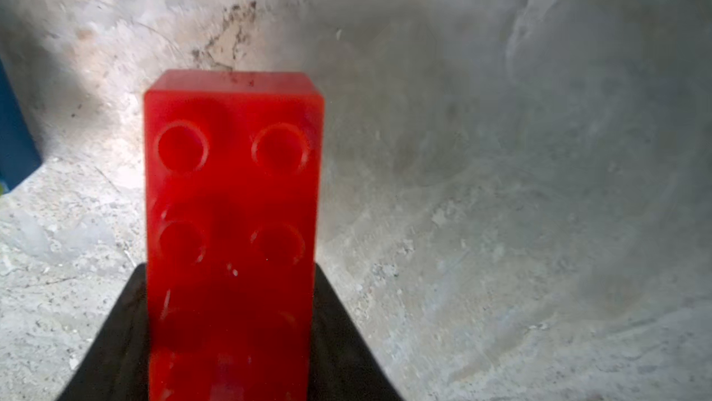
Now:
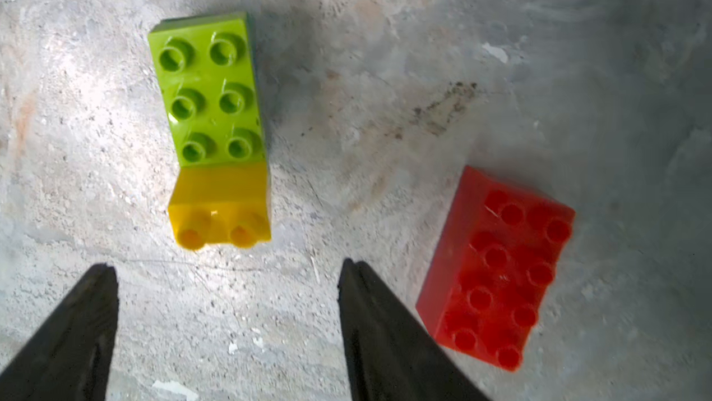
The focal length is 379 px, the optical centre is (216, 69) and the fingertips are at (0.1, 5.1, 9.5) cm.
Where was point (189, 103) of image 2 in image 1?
out of view
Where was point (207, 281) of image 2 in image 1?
[24, 302]
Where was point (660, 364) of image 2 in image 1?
[535, 277]
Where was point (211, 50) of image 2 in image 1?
out of view
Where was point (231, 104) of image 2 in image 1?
out of view
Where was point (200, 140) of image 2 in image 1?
out of view
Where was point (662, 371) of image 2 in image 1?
[538, 284]
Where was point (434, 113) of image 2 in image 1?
[216, 51]
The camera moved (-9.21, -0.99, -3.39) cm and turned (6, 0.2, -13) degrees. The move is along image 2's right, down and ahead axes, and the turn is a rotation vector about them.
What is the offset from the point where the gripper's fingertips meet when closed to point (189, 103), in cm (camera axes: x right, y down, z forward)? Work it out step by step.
Same point in image 1: out of view, so can't triangulate
Depth by eye: about 12.1 cm
Right of the camera = (x - centre x) * depth / focal length = (189 - 216) * 12.1 / 379 = -0.9 cm
Down from the camera = (y - centre y) * depth / focal length = (103 - 69) * 12.1 / 379 = 1.1 cm
From the fingertips = (right, down, depth) - fingertips = (-0.9, 1.1, 12.1) - (0.1, 5.1, 9.5) = (-1.0, -4.0, 2.6) cm
Would closing now pinch that exact spot? no
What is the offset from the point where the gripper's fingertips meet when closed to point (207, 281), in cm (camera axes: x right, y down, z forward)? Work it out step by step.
Same point in image 1: (24, 302)
Lens distortion: small
Corrected for the turn = (24, 302) rotated by (-6, -0.2, 13) degrees = (-46, 306)
Disparity in x = -46 - 207 = -253 px
Pixels from centre = -46 - 216 = -262 px
Depth = (focal length * move right - pixels from centre * move ahead) / disparity = (379 * (-9.21) - (-262) * (-3.39)) / (-253) = (-3490.59 - 888.18) / (-253) = -4378.77 / (-253) = 17.3 cm
Right of the camera: about -0.5 cm
Down from the camera: about 9.1 cm
From the fingertips = (right, down, depth) - fingertips = (-0.5, 9.1, 17.3) - (0.1, 5.1, 9.5) = (-0.6, 4.0, 7.8) cm
Would closing now pinch that exact spot? no
